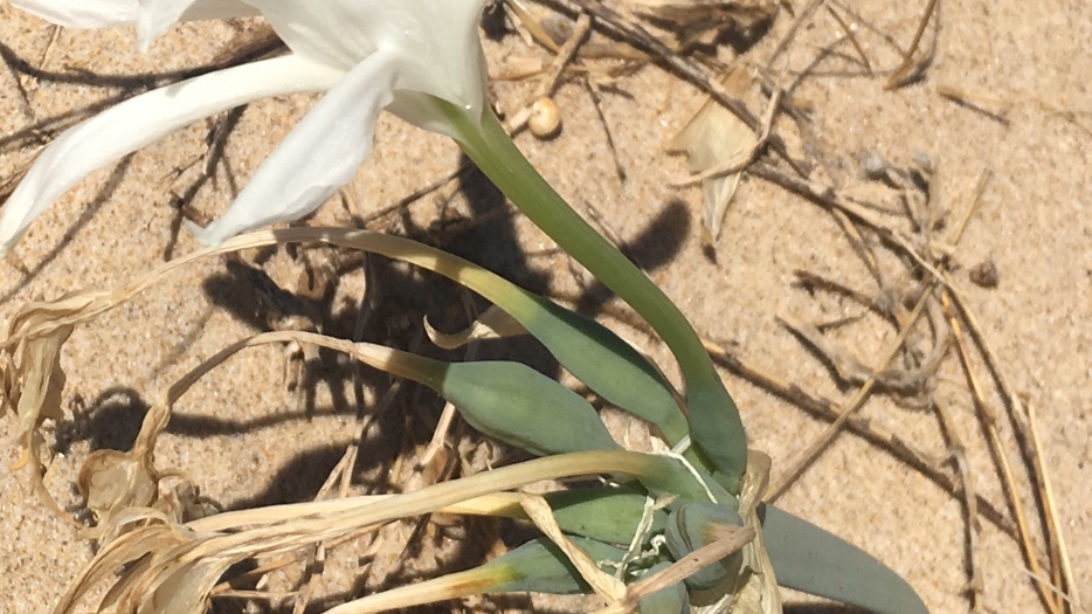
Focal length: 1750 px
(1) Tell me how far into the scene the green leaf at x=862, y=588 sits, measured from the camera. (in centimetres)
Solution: 28.3
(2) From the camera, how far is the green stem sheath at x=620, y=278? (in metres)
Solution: 0.238
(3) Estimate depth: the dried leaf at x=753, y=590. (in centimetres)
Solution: 25.5
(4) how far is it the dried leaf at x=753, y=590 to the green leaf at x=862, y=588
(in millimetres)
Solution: 36
